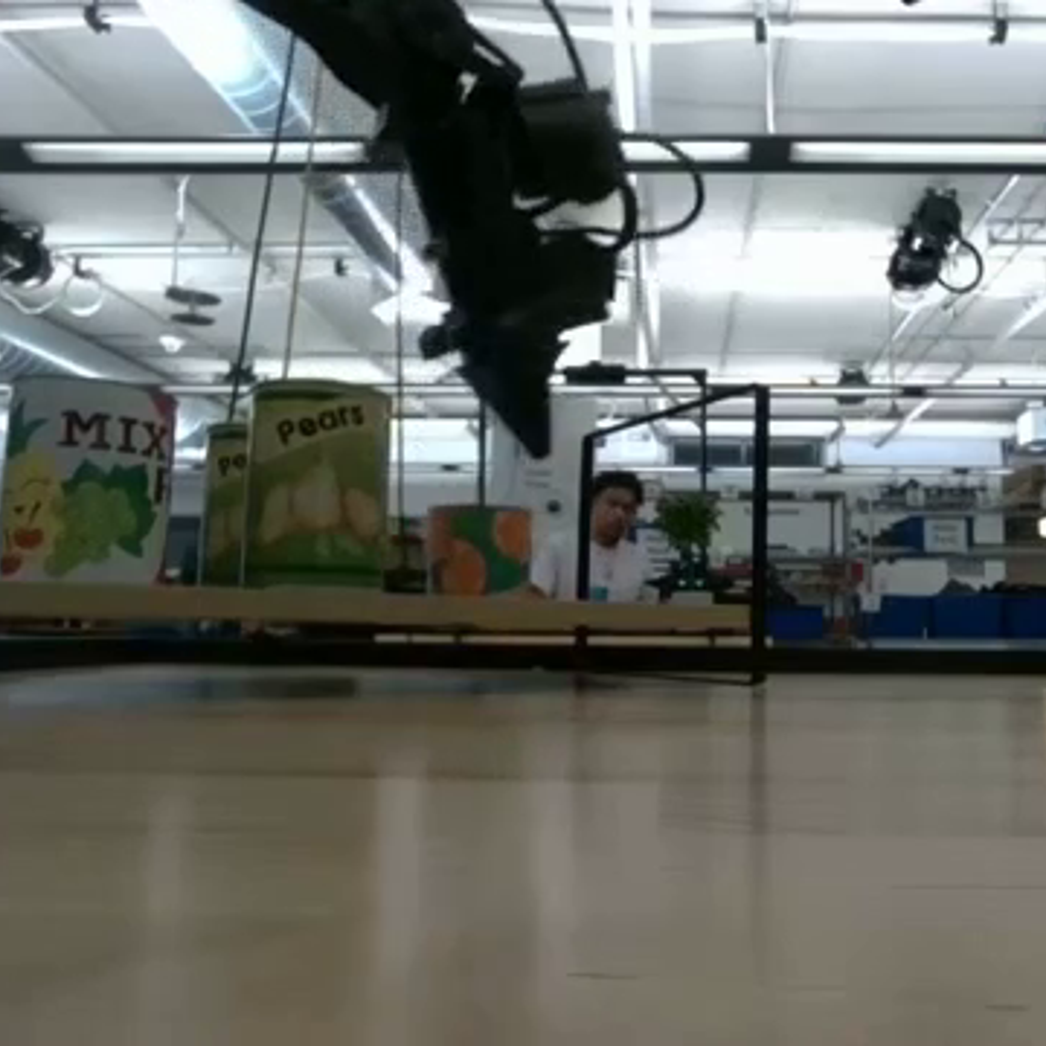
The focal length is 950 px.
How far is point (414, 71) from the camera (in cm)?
53.4
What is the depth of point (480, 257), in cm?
56.2
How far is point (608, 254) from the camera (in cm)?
60.7
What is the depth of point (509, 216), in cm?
56.9
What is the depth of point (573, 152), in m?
0.59
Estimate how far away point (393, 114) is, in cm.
53.8
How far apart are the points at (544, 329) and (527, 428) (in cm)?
10.2
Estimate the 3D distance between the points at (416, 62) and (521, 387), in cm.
19.2
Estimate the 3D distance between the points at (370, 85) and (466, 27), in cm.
6.7
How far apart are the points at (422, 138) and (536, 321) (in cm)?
13.7
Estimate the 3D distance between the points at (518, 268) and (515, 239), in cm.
1.7
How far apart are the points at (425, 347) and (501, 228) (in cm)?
11.7
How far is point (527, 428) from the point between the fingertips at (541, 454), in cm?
2.4
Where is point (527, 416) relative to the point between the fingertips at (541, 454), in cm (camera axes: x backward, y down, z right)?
2.1, -2.2, -0.7
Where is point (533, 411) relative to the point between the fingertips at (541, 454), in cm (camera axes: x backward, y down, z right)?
2.0, -2.6, -0.3
